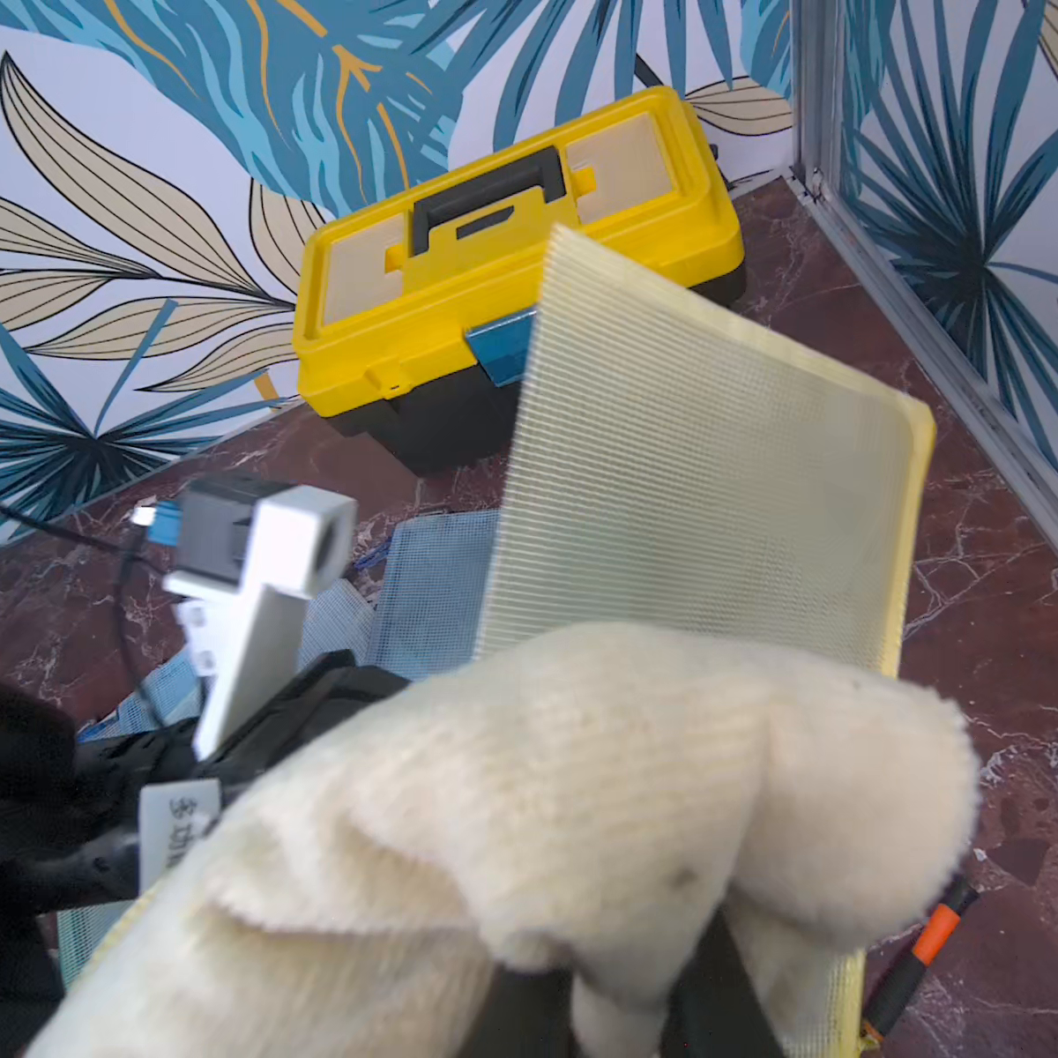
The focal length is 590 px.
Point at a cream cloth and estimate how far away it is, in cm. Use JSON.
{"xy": [577, 787], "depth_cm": 7.1}
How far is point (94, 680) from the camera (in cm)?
62.3
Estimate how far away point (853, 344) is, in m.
0.534
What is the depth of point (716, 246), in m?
0.417
